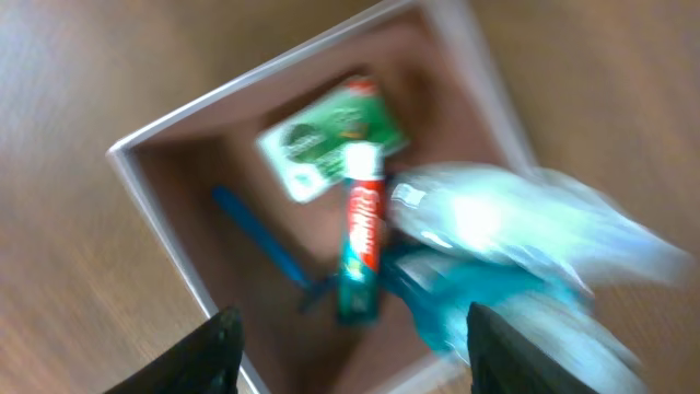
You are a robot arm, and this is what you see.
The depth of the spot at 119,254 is 0.27 m.
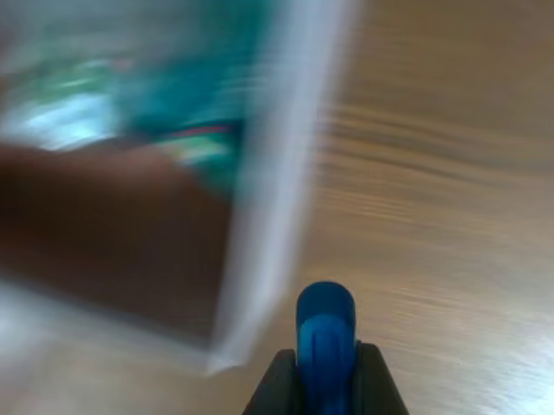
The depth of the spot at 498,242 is 0.26 m.
